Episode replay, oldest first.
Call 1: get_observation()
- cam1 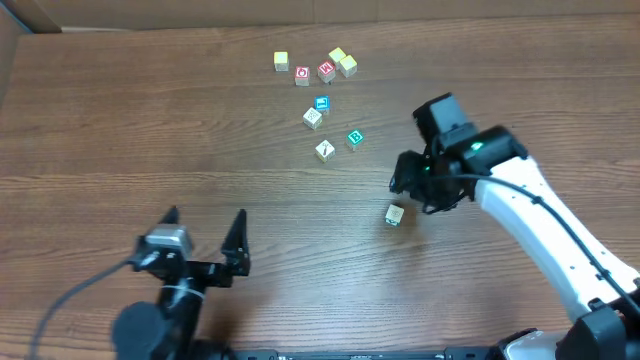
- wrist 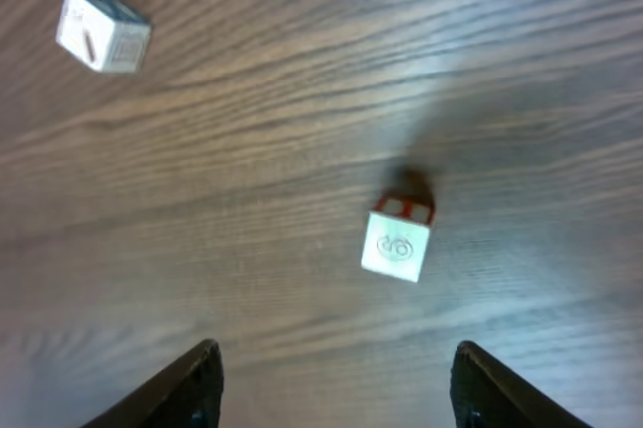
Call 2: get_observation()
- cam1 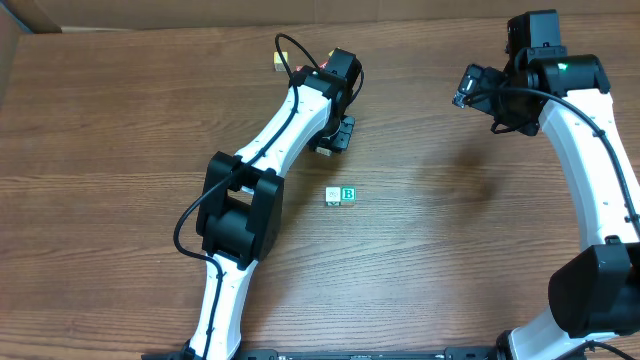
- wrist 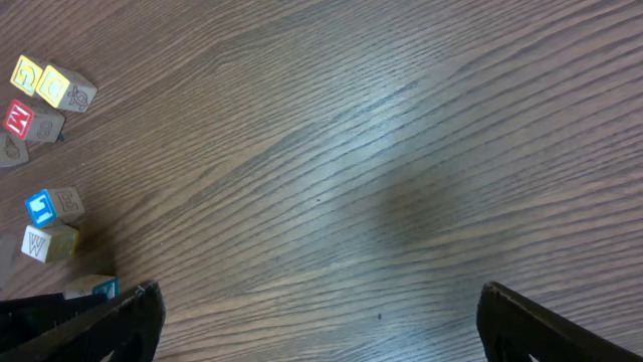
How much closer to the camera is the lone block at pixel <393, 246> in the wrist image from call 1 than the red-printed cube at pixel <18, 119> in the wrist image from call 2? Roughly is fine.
12 centimetres
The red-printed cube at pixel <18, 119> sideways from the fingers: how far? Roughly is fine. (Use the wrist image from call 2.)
Left by 29 centimetres
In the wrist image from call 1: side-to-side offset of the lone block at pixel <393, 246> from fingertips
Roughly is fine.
Right by 3 centimetres
